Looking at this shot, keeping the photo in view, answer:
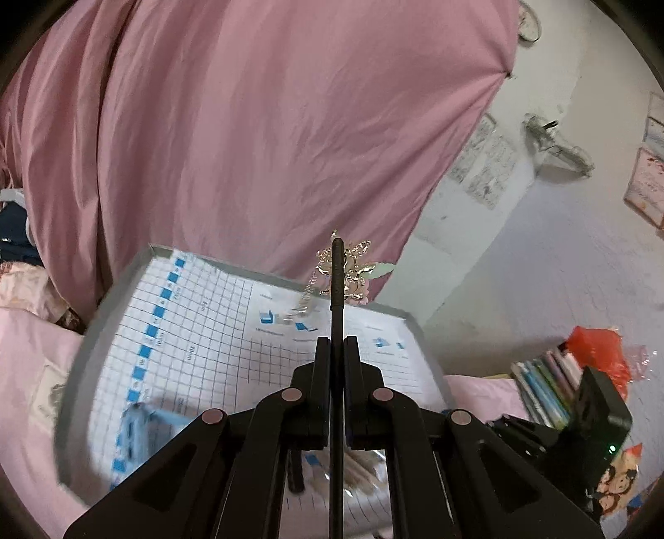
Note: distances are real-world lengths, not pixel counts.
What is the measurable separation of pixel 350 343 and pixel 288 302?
0.189m

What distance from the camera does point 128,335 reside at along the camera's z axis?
153 millimetres

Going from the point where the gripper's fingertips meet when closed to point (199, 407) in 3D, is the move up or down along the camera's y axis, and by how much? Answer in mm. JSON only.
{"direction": "down", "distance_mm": 63}

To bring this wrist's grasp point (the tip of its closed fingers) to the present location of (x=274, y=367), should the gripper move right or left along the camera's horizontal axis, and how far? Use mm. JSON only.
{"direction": "left", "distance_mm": 53}

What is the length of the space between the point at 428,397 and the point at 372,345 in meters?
0.097

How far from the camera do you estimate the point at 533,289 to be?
0.761 m

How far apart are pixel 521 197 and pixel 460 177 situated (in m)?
0.383

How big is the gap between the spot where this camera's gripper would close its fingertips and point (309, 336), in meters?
0.142

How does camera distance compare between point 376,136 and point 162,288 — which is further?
point 376,136

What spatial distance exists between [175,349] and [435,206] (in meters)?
0.851

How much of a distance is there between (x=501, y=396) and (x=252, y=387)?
1.318 feet

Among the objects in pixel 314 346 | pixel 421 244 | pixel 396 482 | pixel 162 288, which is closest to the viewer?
pixel 396 482

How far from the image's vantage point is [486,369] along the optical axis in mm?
889

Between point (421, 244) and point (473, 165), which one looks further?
point (421, 244)

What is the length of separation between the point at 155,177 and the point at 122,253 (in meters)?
0.227

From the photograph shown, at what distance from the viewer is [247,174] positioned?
559mm

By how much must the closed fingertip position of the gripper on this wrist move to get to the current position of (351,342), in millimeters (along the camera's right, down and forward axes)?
(8, -7, -22)

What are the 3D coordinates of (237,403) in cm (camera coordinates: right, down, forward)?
(-7.6, 9.9, 17.6)

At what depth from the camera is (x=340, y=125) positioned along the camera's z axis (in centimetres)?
50.1

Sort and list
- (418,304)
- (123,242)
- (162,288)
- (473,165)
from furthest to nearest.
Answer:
(418,304)
(473,165)
(123,242)
(162,288)

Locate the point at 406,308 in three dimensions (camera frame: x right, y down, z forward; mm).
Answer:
(332, 130, 1113)

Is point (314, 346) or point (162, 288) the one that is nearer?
point (162, 288)

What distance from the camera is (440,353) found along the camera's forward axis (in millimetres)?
1131

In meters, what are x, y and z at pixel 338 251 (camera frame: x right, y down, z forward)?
(0.003, -0.015, 0.139)

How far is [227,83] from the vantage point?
1.353 ft

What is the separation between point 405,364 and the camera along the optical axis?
1.003ft

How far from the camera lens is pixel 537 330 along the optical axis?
0.713 m
